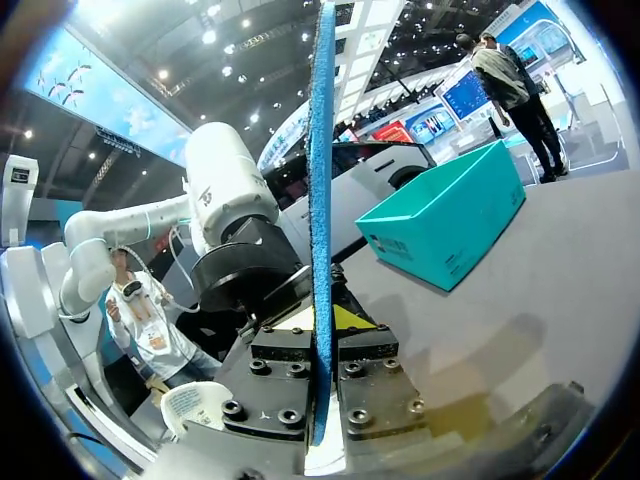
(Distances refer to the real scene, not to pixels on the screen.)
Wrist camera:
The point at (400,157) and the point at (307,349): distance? 293 cm.
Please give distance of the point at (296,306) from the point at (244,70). 656 cm.
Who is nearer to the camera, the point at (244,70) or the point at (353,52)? The point at (244,70).
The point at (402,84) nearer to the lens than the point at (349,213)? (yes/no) No.
